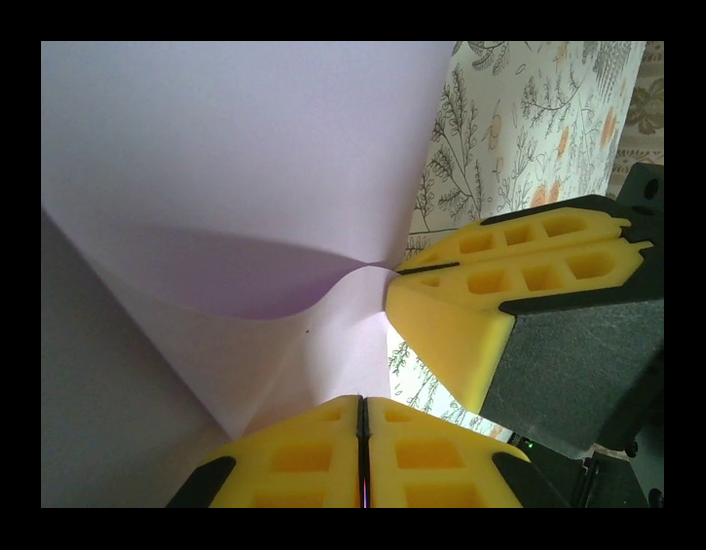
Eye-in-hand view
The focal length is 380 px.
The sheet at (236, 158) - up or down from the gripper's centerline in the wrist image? up
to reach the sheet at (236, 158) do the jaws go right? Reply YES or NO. NO
